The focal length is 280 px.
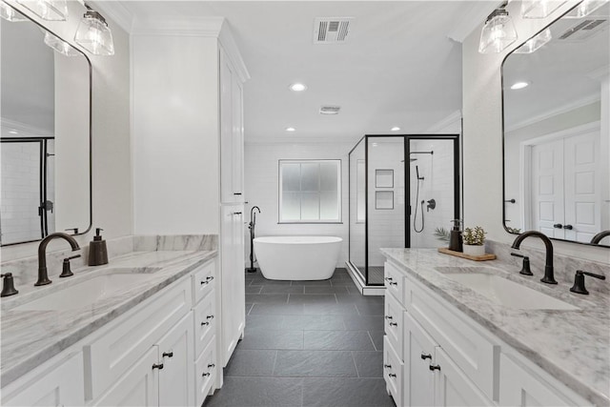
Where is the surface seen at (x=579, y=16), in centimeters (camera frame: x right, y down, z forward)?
(112, -76, 116)

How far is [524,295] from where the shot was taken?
1206mm

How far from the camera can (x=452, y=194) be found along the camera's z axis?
151 inches

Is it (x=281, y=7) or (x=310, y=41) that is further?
(x=310, y=41)

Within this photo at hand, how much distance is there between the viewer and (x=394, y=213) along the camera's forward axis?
4.53 m

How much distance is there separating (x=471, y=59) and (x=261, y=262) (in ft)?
12.2

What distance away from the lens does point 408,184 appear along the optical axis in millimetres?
3926

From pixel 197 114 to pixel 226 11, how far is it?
0.65 metres

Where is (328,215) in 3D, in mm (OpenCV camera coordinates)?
(451, 239, 5492)

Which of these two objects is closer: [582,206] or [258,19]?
[582,206]

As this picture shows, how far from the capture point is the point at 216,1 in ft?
5.49

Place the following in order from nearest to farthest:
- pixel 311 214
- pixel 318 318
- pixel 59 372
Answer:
pixel 59 372, pixel 318 318, pixel 311 214

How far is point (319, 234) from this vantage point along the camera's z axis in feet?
17.4

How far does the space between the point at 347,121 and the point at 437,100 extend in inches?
50.3

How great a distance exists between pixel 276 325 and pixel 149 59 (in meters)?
2.47

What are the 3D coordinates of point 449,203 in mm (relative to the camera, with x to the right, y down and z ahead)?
(1991, 0, 3918)

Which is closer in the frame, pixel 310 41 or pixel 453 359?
pixel 453 359

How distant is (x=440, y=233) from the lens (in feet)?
13.1

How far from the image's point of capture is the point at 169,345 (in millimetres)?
1259

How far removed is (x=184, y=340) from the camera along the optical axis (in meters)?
1.43

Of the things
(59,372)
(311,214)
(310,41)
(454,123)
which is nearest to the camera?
(59,372)

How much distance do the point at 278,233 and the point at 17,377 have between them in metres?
4.74

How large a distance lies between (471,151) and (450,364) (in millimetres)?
1408
